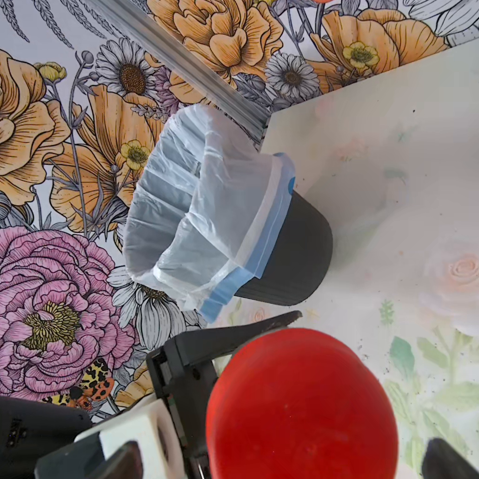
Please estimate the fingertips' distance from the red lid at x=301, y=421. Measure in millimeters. approx 10 millimeters
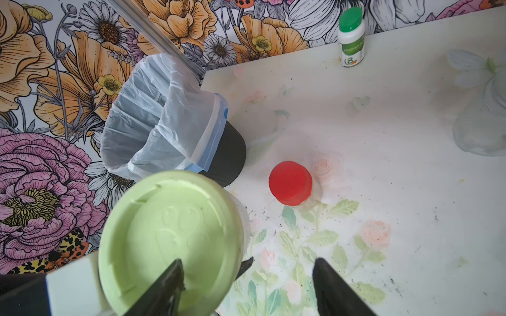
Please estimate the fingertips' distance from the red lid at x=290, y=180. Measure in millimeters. approx 211 millimeters
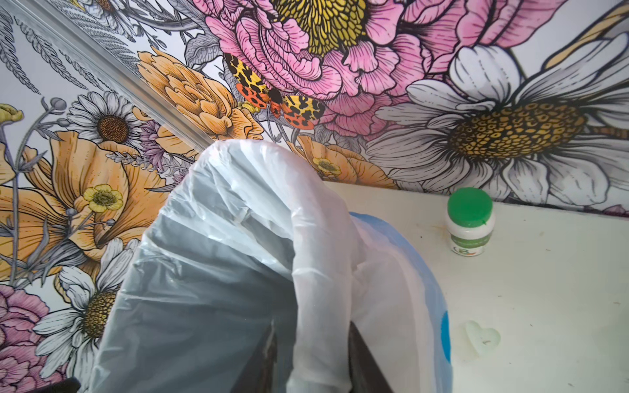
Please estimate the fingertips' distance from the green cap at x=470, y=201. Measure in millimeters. approx 237 millimeters
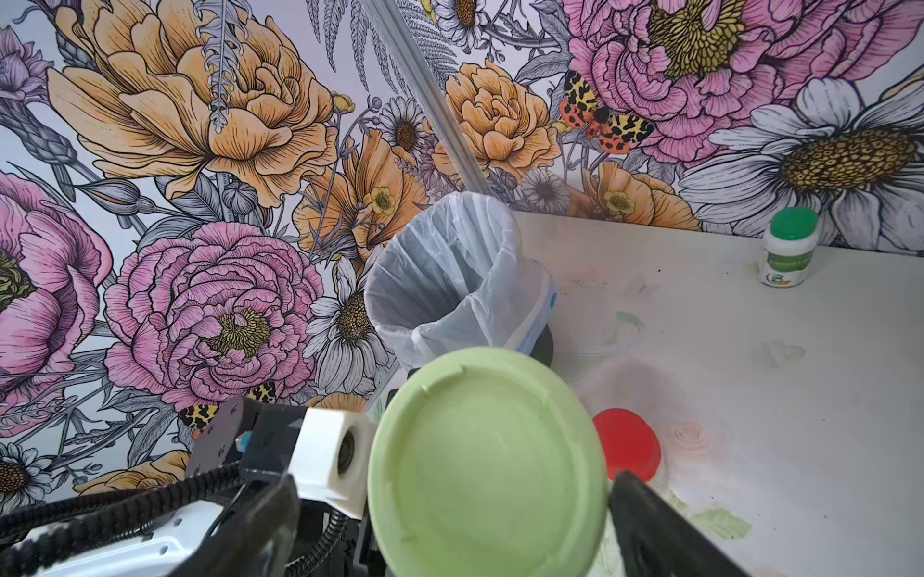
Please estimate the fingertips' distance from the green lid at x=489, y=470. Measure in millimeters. approx 12 millimeters
